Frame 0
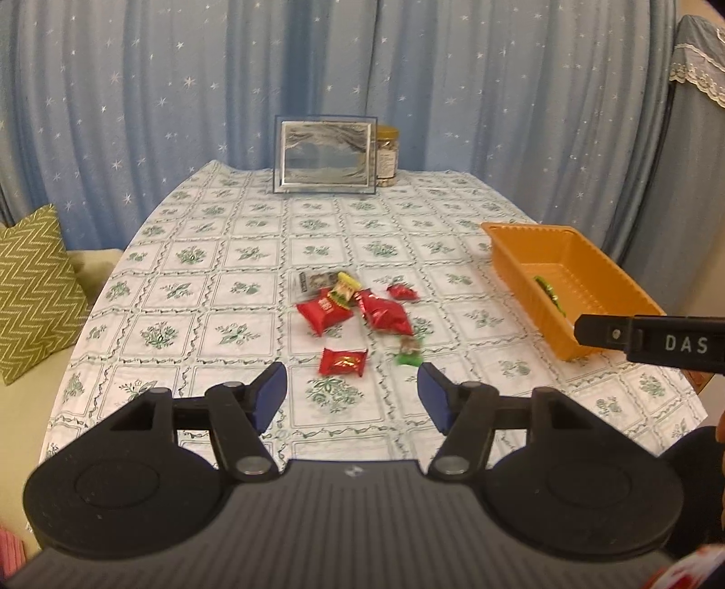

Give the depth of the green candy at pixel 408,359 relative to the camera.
roughly 346 millimetres
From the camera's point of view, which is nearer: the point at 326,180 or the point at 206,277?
the point at 206,277
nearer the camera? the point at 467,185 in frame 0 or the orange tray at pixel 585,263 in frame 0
the orange tray at pixel 585,263 in frame 0
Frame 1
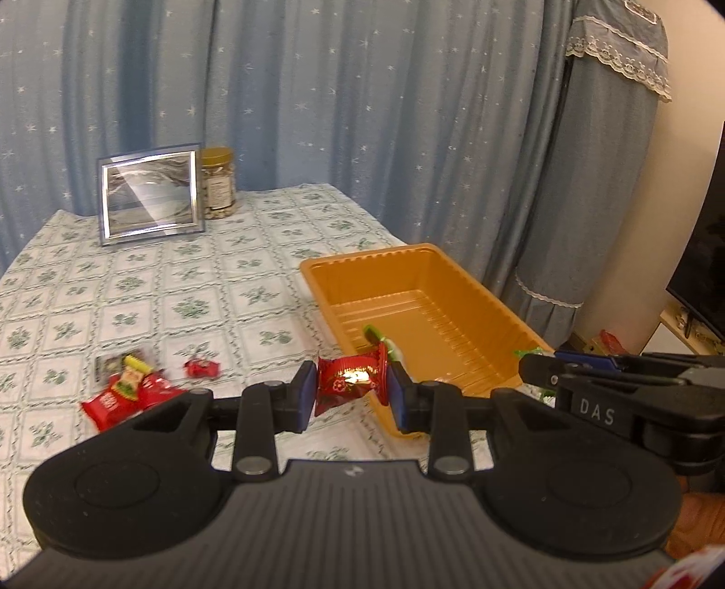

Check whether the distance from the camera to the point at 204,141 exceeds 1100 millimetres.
no
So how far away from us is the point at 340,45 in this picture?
roughly 685 millimetres
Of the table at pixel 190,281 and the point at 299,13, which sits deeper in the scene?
the point at 299,13
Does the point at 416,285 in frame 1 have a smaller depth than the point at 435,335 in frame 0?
no
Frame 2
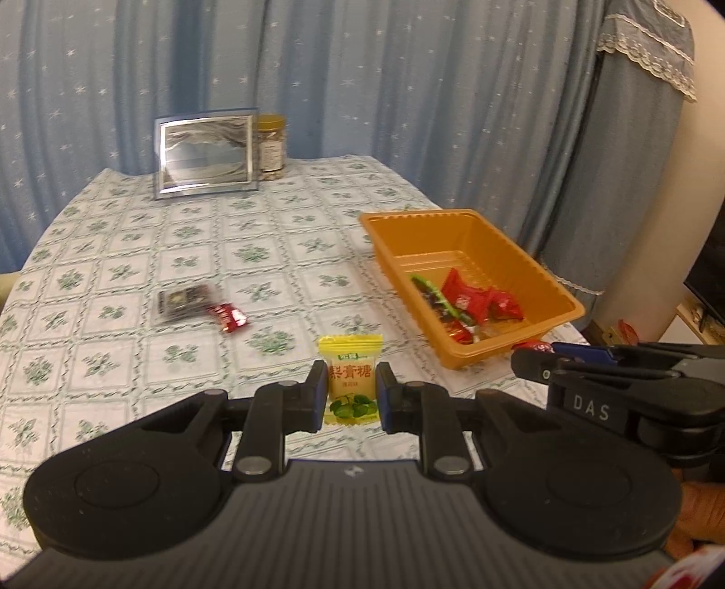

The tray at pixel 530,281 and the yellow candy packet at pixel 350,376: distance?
roughly 371 millimetres
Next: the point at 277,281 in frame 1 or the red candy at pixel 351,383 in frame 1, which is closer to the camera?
the red candy at pixel 351,383 in frame 1
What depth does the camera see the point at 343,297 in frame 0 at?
roughly 397 millimetres
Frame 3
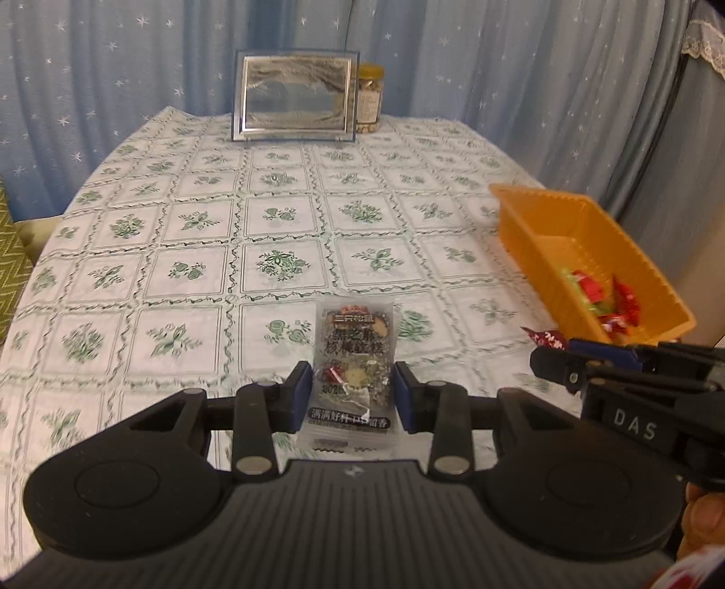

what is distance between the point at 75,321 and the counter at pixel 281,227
roughly 253 millimetres
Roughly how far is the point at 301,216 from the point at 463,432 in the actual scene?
roughly 356 millimetres
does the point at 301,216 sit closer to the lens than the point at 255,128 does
yes
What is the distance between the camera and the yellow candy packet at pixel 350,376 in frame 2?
roughly 145 millimetres
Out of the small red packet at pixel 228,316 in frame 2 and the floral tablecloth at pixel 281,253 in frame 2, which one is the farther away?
the floral tablecloth
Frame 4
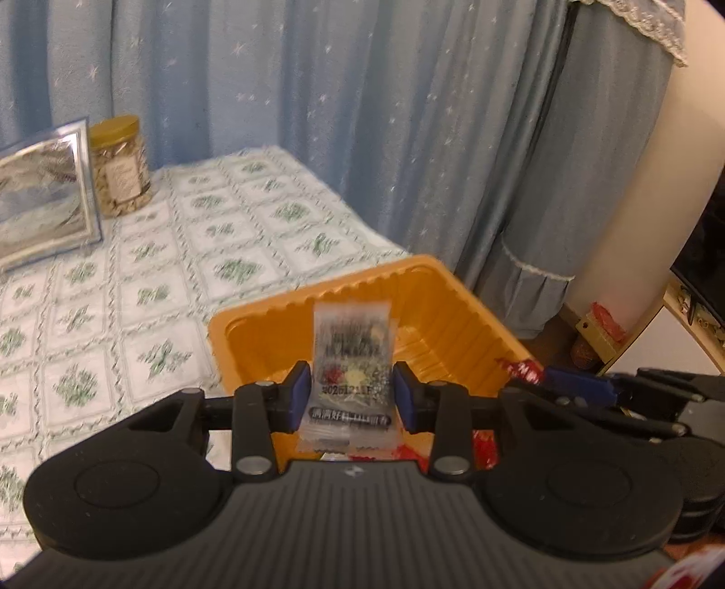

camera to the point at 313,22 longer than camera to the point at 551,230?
no
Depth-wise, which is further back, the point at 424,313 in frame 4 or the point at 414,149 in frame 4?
the point at 414,149 in frame 4
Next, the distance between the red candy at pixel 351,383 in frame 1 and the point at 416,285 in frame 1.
roughly 382 millimetres
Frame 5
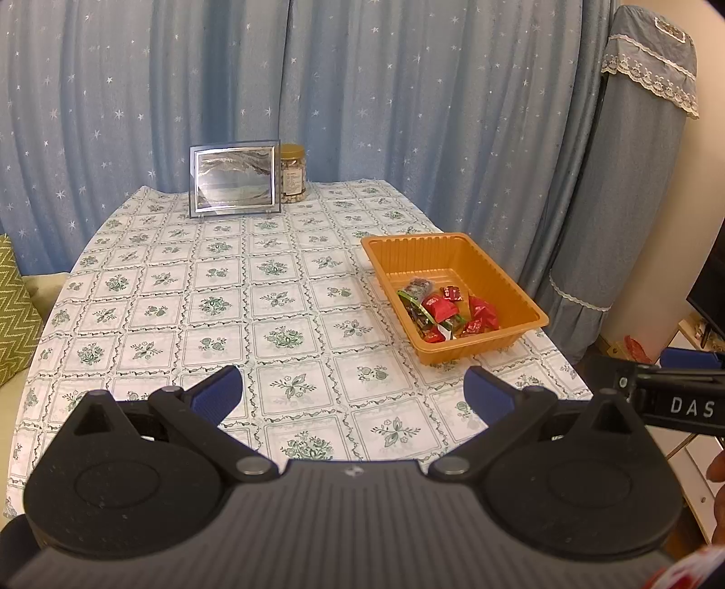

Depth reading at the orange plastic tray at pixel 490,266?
roughly 536 millimetres
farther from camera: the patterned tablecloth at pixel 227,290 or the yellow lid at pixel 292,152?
the yellow lid
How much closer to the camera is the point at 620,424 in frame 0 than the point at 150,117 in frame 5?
470 millimetres
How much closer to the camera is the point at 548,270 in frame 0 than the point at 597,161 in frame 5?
489 millimetres
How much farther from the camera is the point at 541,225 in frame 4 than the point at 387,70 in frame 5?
191 millimetres
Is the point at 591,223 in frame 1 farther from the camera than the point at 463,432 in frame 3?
yes
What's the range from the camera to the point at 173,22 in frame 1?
roughly 483 millimetres
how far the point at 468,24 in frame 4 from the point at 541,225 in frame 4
roughly 706 millimetres
